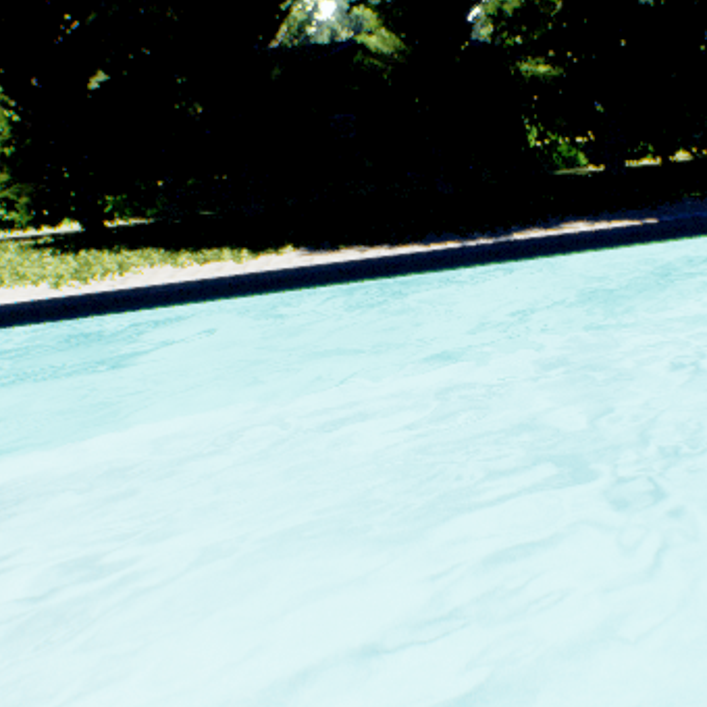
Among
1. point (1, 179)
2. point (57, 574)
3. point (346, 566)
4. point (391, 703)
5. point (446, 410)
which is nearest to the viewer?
point (391, 703)

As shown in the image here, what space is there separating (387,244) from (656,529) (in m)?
7.28

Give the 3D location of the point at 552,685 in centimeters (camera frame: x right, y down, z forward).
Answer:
(161, 268, 514)

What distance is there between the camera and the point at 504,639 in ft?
18.8

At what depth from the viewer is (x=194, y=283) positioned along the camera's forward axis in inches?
439

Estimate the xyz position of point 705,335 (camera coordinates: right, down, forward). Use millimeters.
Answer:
(6371, -318, 11075)

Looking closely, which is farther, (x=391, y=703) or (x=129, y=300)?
(x=129, y=300)

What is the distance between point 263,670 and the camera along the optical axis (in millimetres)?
6229

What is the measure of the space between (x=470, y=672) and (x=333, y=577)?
83.9 inches

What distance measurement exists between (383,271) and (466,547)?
209 inches

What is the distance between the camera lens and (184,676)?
6444 millimetres

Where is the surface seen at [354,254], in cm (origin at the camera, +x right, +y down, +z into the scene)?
(11, -169, 1161)

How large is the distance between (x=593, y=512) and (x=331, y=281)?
5832mm

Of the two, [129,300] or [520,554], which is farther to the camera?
[129,300]

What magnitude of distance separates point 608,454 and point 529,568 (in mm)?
2403

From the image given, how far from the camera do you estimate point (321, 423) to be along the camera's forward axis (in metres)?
11.3

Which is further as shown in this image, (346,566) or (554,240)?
(554,240)

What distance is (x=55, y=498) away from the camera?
35.7 feet

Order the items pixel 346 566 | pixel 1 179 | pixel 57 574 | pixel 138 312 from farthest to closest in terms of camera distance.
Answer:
pixel 1 179
pixel 138 312
pixel 57 574
pixel 346 566

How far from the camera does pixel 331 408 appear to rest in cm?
1179

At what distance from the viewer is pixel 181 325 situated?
11403 millimetres

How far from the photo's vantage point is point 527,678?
17.3ft

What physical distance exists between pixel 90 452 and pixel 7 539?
7.62ft
